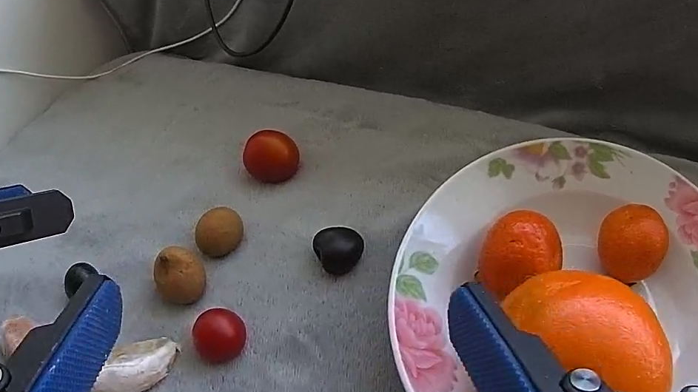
Query: If the small tomato seen at (217, 335) and the dark grape seen at (338, 250) are sorted by x with reverse=True, which ends up last, the dark grape seen at (338, 250) or the small tomato seen at (217, 335)?
Result: the small tomato
Query: Which side of the small tomato seen at (217, 335) do I nudge, right or left, so it ends up farther from the middle of the image?
Result: right
